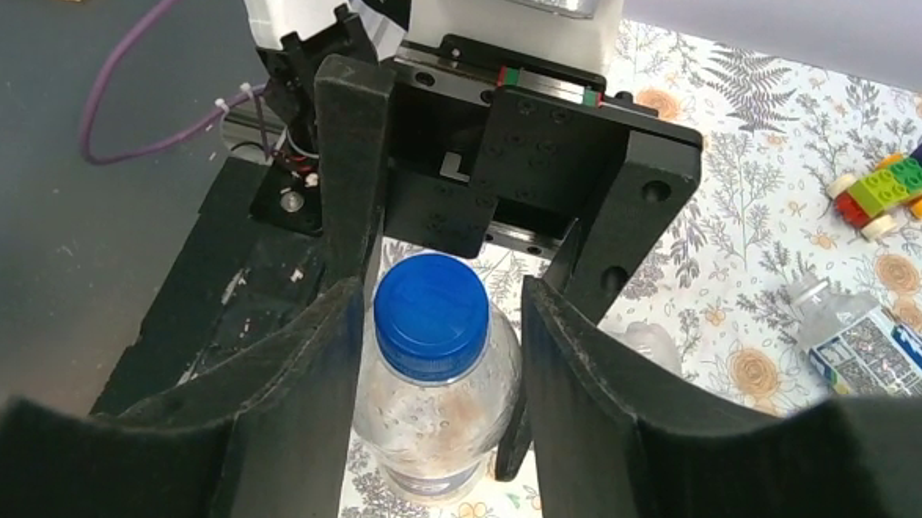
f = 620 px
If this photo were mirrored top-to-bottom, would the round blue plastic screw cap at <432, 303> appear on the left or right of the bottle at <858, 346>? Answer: left
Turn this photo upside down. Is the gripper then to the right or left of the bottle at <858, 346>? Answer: right
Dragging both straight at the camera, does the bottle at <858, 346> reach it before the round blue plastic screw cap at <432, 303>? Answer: no
